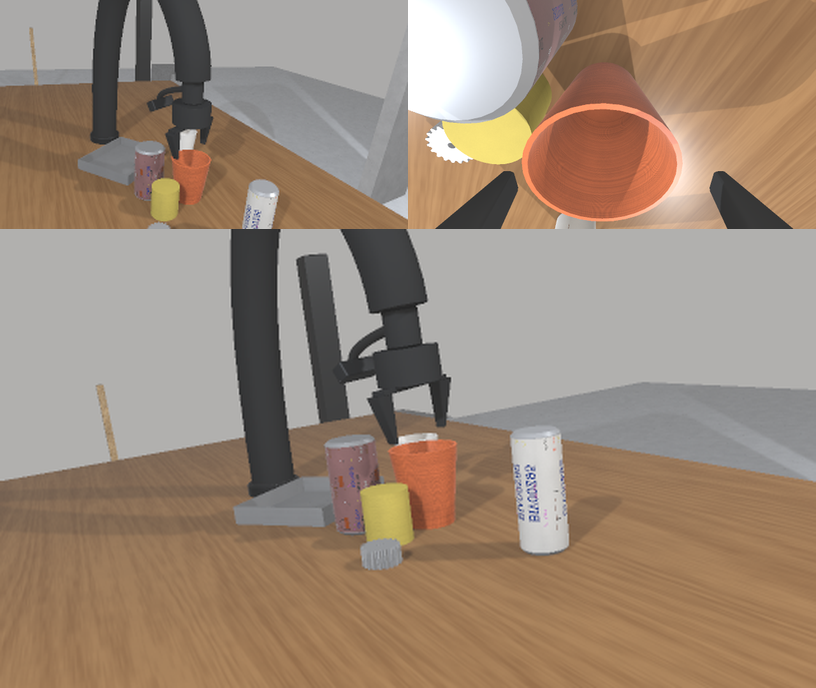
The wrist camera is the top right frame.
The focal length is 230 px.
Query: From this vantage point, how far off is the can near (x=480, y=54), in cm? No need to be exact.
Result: approximately 7 cm
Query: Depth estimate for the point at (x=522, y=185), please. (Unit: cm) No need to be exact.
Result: approximately 27 cm
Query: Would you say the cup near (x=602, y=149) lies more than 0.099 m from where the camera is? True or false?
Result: true
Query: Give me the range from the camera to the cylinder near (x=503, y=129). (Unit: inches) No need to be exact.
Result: approximately 6 in
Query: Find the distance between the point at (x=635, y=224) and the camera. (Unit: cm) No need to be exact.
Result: approximately 32 cm
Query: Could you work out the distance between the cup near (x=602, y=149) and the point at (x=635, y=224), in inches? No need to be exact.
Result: approximately 7 in
